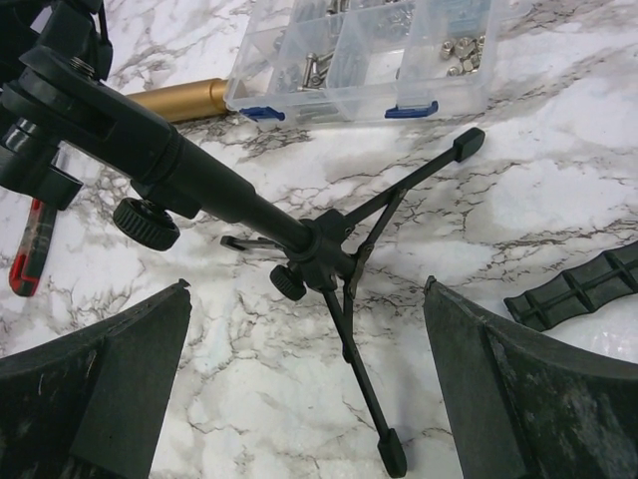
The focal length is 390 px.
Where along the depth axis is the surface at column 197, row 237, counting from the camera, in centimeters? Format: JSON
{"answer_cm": 33.5}
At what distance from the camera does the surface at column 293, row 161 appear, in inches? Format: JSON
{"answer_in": 12.2}
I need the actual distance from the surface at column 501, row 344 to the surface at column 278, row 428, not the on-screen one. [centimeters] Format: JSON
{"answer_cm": 20.0}
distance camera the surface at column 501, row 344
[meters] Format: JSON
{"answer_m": 0.086}
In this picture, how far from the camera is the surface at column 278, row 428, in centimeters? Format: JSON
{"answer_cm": 24.8}
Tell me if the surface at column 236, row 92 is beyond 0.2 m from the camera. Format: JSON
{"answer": true}
